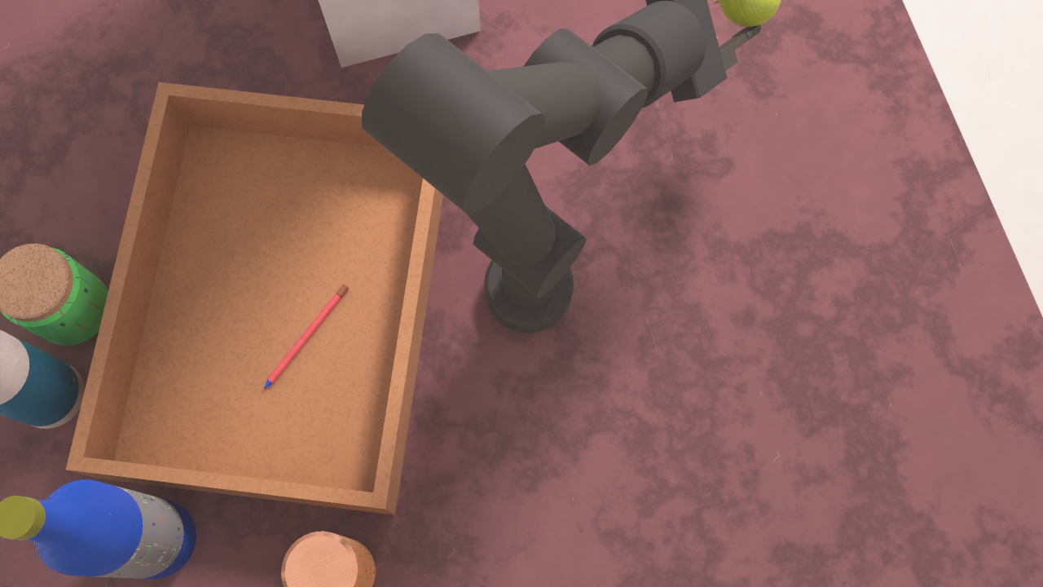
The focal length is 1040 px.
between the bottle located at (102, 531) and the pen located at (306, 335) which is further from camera the pen
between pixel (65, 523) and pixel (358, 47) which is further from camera pixel (358, 47)
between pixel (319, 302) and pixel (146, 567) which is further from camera pixel (319, 302)
